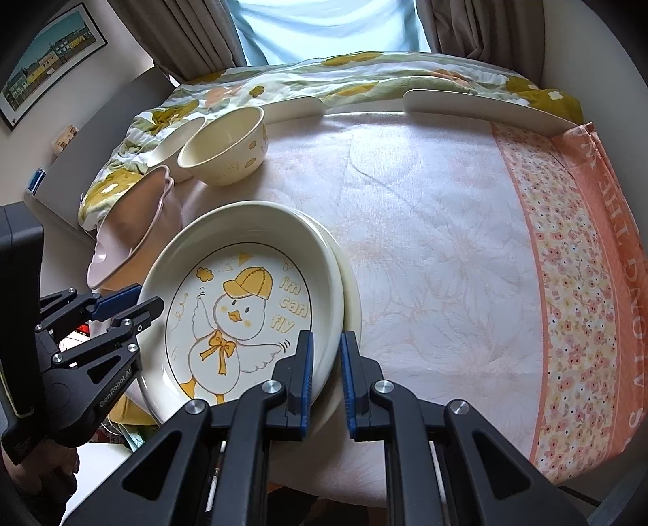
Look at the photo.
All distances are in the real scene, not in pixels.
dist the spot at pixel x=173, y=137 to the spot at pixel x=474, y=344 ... 19.1 in
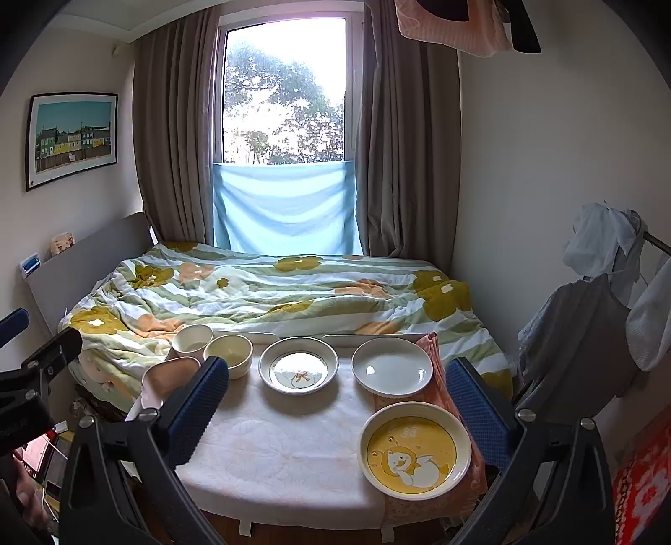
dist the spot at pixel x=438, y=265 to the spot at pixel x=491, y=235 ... 19.7 in
